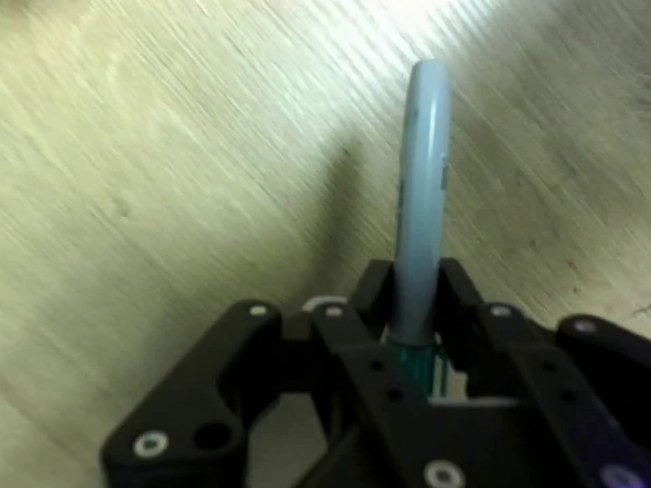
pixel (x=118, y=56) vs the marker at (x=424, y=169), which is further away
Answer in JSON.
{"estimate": "pixel (x=118, y=56)"}
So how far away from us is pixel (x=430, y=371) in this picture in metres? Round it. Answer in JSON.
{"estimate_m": 0.16}
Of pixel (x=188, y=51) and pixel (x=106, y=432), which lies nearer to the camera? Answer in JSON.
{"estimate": "pixel (x=188, y=51)"}
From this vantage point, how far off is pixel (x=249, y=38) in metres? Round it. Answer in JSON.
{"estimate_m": 0.23}
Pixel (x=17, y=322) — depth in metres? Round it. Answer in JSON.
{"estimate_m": 0.25}
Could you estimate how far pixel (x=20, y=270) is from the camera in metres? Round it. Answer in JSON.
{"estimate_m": 0.25}
